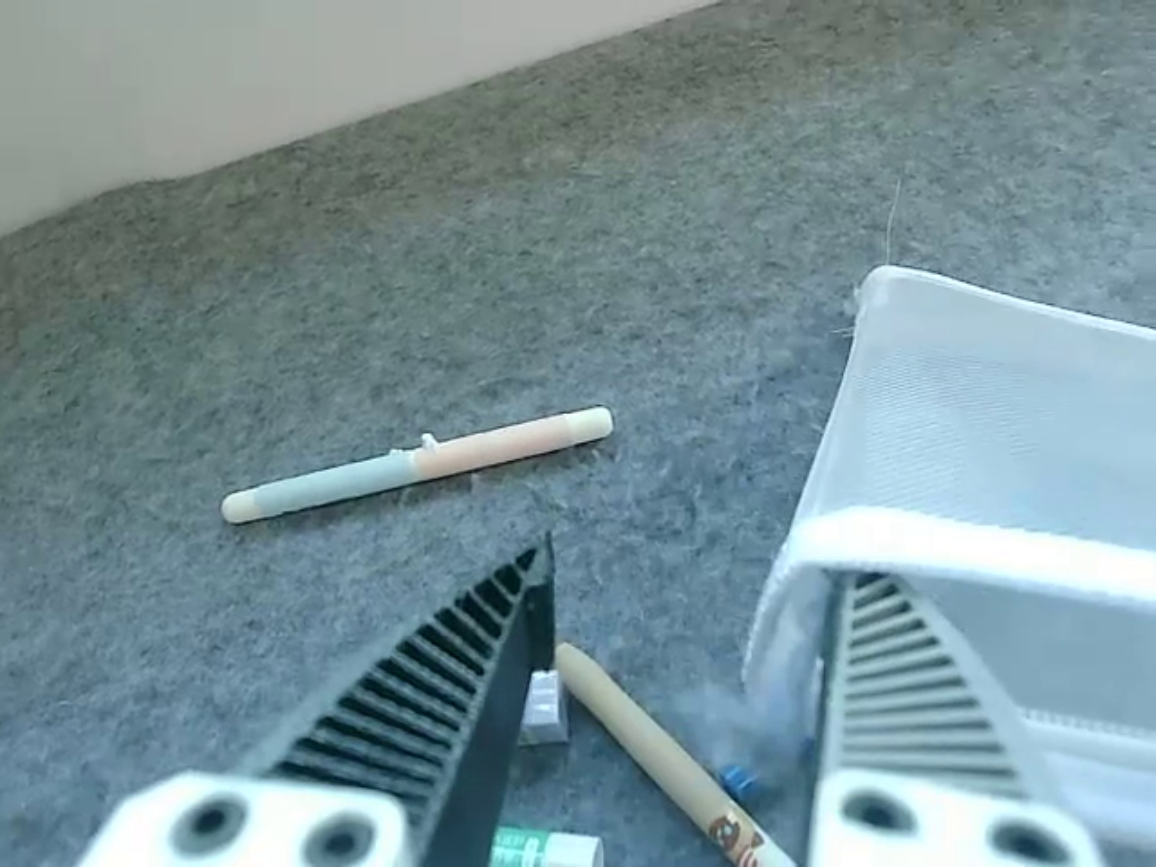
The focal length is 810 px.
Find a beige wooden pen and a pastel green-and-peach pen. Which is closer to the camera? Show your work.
Beige wooden pen: pixel (642, 741), depth ≈ 21.9 cm
Pastel green-and-peach pen: pixel (419, 465), depth ≈ 29.0 cm
Compare the depths: 21.9 < 29.0
Answer: beige wooden pen
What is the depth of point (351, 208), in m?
0.41
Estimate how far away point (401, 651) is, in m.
0.11
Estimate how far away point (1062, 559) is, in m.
0.12
